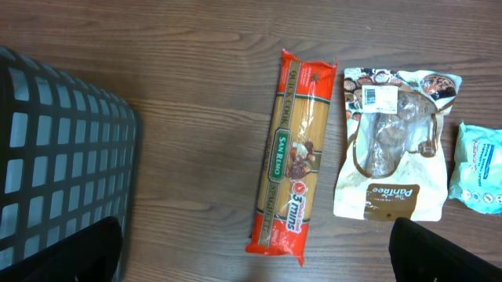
Q: Is the grey basket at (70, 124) to your left, gripper-wise?
A: Yes.
Q: In this image, how far are the gripper's fingertips from the small teal packet? Answer in centimetres.
A: 40.9
Q: how far ahead along the gripper direction is the grey basket
Answer in centimetres.
A: 15.7
